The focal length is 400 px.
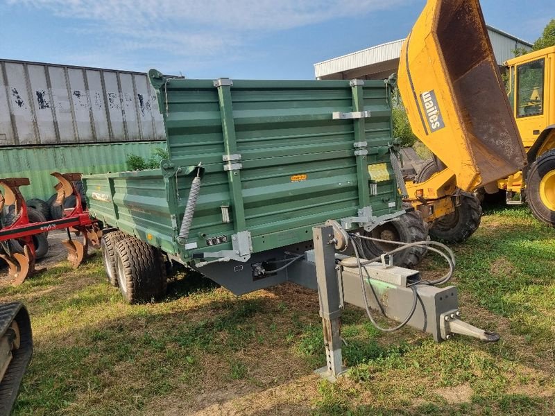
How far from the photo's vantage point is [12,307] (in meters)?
2.94

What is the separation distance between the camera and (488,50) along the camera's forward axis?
13.9ft

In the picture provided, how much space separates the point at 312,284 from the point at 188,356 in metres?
1.18

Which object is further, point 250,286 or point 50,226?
point 50,226

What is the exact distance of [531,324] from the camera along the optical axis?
10.8ft

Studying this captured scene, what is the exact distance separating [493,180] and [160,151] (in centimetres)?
1138

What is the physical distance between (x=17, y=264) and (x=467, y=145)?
6950 mm

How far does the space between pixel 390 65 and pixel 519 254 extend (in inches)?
715

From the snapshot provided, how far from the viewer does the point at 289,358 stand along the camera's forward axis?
3172 millimetres

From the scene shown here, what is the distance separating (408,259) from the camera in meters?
4.63

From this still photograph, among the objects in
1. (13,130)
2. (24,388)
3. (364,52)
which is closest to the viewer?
(24,388)

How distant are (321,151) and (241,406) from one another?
211 centimetres

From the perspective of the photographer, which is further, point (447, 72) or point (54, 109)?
point (54, 109)

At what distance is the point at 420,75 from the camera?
3910mm

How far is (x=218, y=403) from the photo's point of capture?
107 inches

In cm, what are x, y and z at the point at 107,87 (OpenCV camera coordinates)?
(-572, -404, 1360)

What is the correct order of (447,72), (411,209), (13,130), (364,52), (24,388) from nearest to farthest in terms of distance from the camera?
(24,388), (447,72), (411,209), (13,130), (364,52)

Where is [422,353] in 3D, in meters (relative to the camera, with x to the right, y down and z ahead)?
(1.07, 1.08, 3.00)

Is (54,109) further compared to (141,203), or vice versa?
(54,109)

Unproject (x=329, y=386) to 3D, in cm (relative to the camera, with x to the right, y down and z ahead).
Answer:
(34, 119, 269)

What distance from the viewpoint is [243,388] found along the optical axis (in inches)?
112

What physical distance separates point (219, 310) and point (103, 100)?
1161 centimetres

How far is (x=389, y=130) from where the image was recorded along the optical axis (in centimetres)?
399
